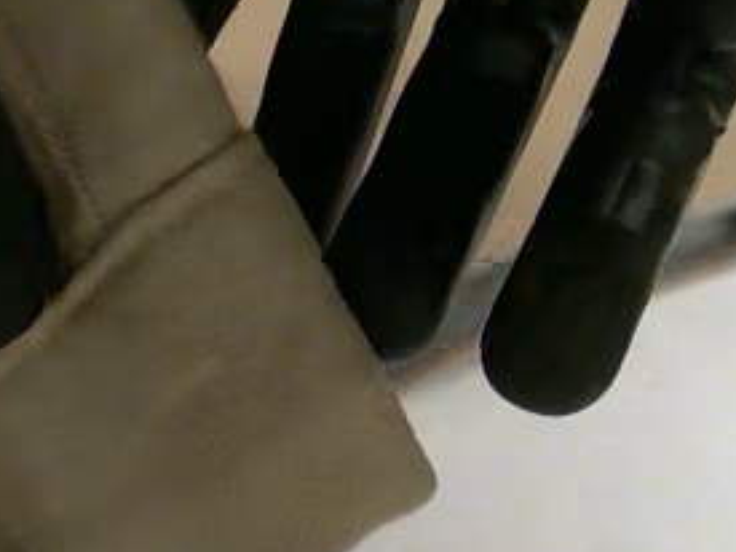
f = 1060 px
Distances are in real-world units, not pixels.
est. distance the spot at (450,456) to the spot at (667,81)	13 centimetres
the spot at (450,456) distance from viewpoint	24 centimetres
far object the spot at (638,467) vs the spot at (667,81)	the spot at (638,467)
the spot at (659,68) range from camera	12 centimetres
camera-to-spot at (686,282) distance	31 centimetres
